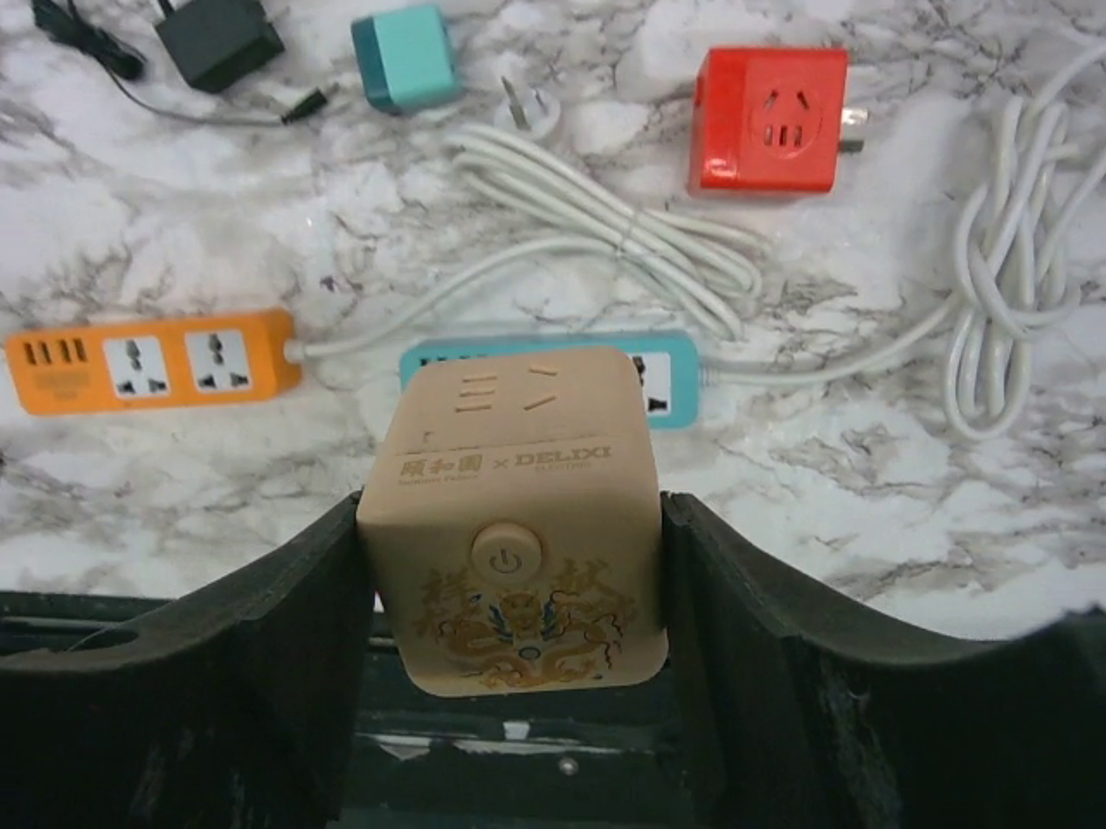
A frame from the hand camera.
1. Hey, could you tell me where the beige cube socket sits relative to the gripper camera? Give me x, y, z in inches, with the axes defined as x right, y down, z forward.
(-0.3, 0.6, 4.6)
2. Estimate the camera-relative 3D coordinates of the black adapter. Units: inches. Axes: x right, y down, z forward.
(-6.7, -7.5, 13.2)
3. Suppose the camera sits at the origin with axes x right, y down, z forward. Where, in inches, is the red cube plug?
(3.6, -5.0, 11.5)
